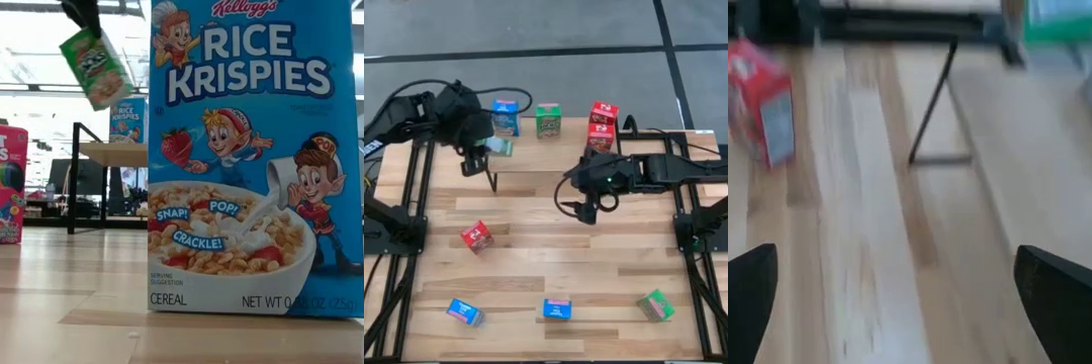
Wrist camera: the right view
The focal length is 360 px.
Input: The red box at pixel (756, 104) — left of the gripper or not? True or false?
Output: true
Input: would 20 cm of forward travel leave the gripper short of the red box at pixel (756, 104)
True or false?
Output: true
